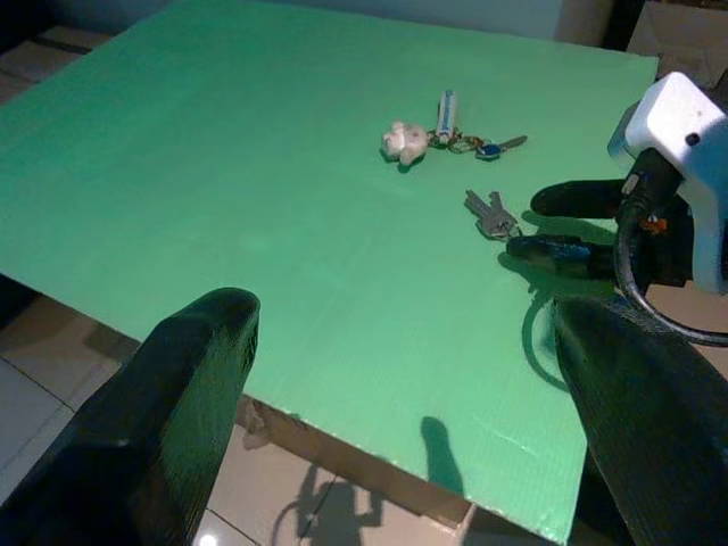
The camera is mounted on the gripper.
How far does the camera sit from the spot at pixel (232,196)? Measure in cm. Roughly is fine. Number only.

36

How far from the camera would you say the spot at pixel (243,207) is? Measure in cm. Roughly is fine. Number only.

35

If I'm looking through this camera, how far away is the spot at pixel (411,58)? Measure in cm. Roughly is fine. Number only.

46

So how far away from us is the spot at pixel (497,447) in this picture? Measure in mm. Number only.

236

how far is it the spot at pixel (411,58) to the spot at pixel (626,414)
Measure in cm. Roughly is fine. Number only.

46

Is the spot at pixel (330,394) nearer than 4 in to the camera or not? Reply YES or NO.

NO

